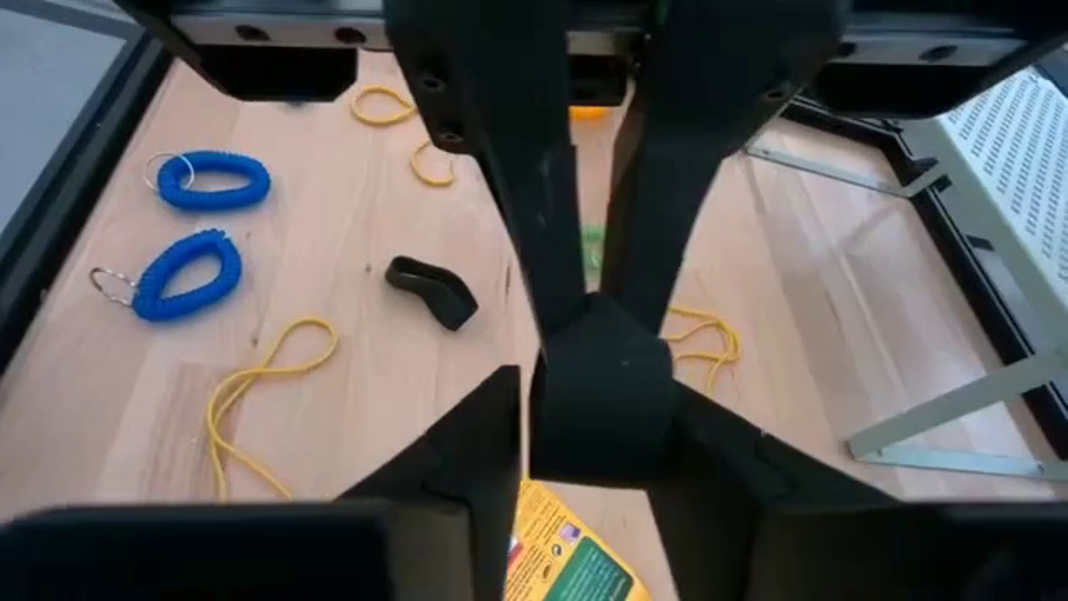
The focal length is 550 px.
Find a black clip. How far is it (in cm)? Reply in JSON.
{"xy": [421, 277], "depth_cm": 31.6}
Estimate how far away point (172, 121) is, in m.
0.34
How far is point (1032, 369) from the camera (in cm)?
28.0
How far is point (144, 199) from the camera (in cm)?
30.1
